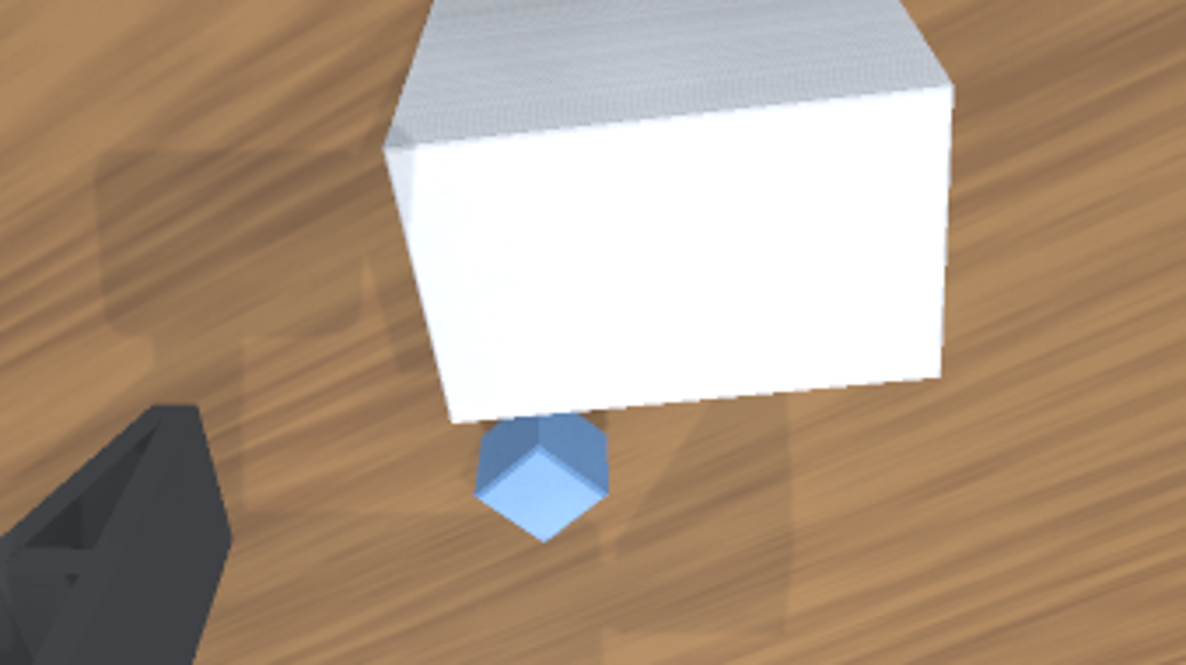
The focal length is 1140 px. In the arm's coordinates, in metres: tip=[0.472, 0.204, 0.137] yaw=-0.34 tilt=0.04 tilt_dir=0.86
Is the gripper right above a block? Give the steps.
Block: at (673, 180)
Going straight down, the gripper lands at: (690, 251)
Error right in the image: about -0.002 m
Error up in the image: about 0.010 m
Image right, in the arm's axes = (cos(yaw), sin(yaw)) = (cos(-0.34), sin(-0.34)) = (0.943, -0.333)
Image up, in the arm's axes = (-sin(yaw), cos(yaw)) = (0.333, 0.943)
Move = error right * image right + error up * image up = -0.002 * (0.943, -0.333) + 0.010 * (0.333, 0.943) = (0.001, 0.010) m
Goal = tip + move = (0.472, 0.204) + (0.001, 0.010) = (0.473, 0.214) m
Distance to move = sqrt(0.001^2 + 0.010^2) = 0.010 m
Lined up (within 0.02 m)? 0.010 < 0.02, so yes
